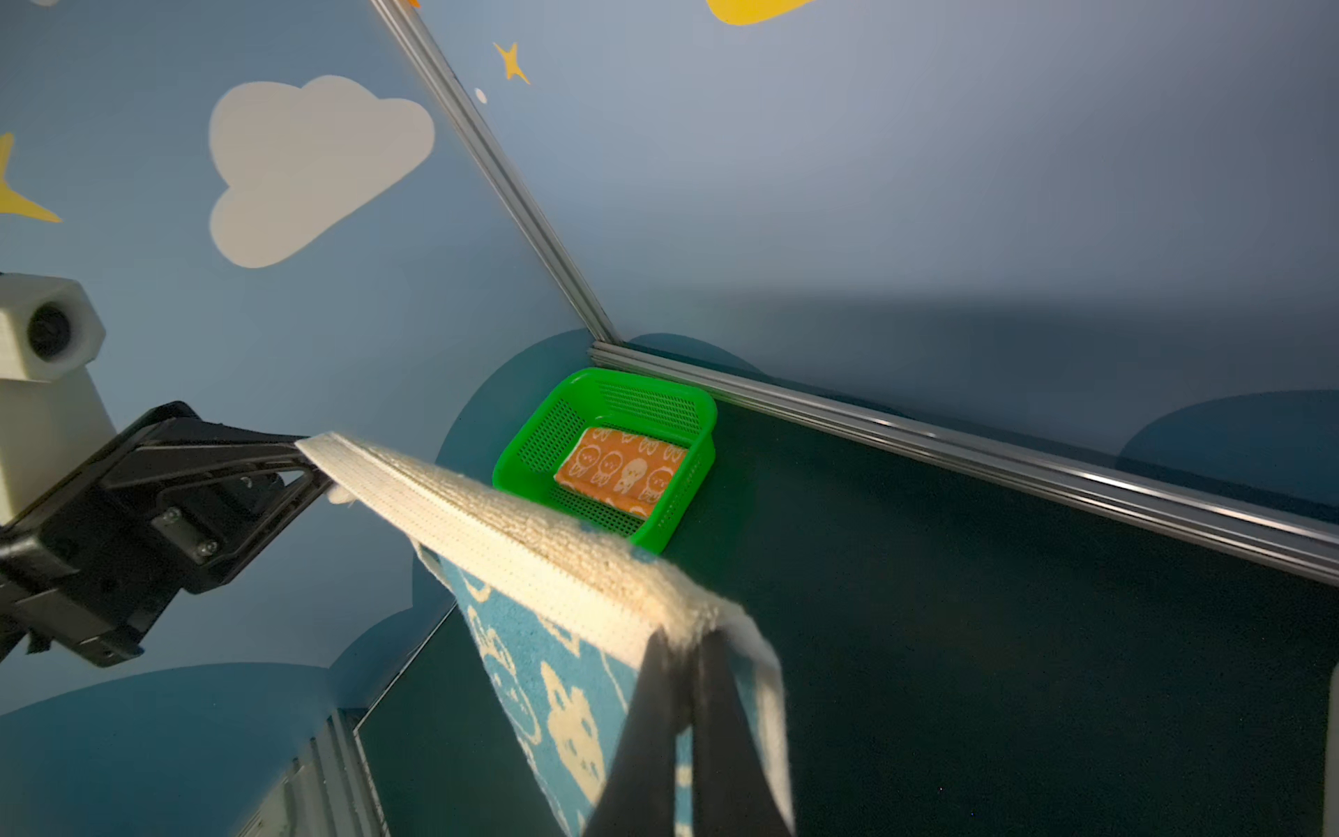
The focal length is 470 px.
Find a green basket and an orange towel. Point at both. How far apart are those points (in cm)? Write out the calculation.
Green basket: at (667, 411), depth ~ 77.7 cm
Orange towel: at (621, 466), depth ~ 79.6 cm
Gap across the image ~ 11.8 cm
Depth gap = 79.6 - 77.7 = 1.9 cm
Distance = sqrt(gap across the image**2 + depth gap**2) = sqrt(11.8**2 + 1.9**2) = 12.0 cm
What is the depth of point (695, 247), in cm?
61.1
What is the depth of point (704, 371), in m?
0.77
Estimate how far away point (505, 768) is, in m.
0.57
